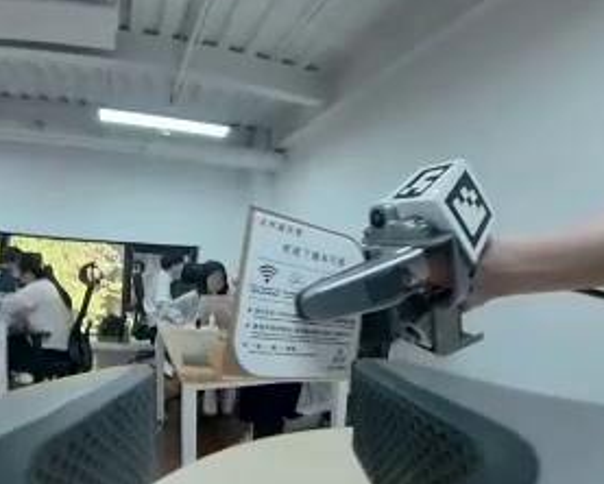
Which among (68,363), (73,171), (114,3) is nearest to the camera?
(114,3)

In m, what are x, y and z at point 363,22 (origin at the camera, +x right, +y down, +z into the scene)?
(0.512, -1.638, 2.186)

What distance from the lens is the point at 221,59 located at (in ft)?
7.835

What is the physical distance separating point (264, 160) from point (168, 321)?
235.7 cm

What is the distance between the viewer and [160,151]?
3301 mm

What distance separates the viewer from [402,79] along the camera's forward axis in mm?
2194

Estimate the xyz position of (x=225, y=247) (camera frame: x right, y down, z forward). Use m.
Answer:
(-1.017, 0.086, 4.354)

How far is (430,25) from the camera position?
1.777 metres

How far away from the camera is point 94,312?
3689mm

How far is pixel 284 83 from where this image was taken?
265.7 cm

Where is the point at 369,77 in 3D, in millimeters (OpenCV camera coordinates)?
(538, -1220, 2298)

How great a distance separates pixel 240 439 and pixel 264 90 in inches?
104.55

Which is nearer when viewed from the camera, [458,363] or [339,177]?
[458,363]

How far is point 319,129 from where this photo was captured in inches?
124.61

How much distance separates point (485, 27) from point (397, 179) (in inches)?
44.22

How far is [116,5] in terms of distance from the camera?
1489 mm

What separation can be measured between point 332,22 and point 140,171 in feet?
9.522

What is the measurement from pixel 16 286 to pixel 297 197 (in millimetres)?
2786

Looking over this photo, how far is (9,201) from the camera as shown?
3.029 metres

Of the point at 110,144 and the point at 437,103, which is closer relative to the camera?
the point at 437,103

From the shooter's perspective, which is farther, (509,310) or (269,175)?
(269,175)

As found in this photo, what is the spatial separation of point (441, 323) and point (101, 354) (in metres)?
4.021

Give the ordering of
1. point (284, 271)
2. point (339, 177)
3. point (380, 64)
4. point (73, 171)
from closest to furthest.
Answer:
1. point (284, 271)
2. point (380, 64)
3. point (339, 177)
4. point (73, 171)
